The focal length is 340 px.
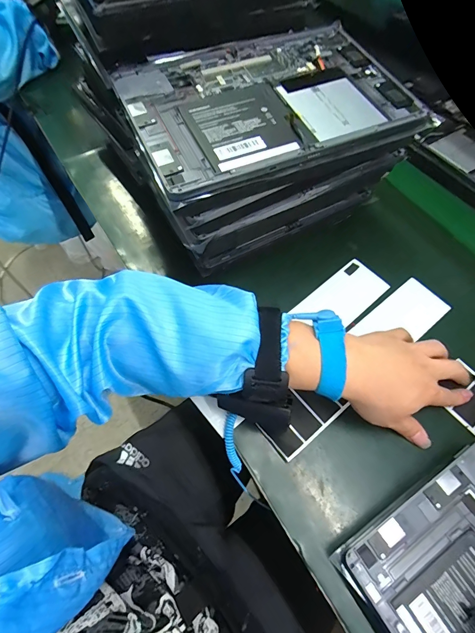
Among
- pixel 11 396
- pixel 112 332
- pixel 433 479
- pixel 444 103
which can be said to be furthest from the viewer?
pixel 444 103

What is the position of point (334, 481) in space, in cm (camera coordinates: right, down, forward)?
(9.1, 15.4, 31.9)

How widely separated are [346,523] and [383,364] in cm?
14.9

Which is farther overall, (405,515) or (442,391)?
(442,391)

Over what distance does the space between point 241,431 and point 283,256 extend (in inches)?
8.31

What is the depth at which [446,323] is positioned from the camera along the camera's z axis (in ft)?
1.293

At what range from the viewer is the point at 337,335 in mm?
270

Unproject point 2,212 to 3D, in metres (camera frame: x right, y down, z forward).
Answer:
(-0.544, -0.241, 0.790)

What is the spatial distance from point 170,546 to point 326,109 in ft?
1.607

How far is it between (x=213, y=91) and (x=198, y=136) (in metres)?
0.065

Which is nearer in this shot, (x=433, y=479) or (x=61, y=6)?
(x=433, y=479)

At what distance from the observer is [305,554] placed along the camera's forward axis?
292mm

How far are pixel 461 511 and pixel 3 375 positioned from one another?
0.363 meters

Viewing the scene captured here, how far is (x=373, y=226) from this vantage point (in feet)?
1.458

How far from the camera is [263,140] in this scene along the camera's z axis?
11.59 inches

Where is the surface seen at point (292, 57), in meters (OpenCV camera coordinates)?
(0.056, -0.267, 0.350)

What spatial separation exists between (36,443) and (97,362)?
3.03 inches

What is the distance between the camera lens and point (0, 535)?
0.183m

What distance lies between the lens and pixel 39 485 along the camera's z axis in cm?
25.1

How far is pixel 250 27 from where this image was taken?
38.3cm

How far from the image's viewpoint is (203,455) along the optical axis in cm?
48.1

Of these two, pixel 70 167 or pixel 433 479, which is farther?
pixel 70 167

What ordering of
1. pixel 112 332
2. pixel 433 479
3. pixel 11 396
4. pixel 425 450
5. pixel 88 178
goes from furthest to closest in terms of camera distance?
pixel 88 178 > pixel 425 450 > pixel 433 479 > pixel 112 332 > pixel 11 396
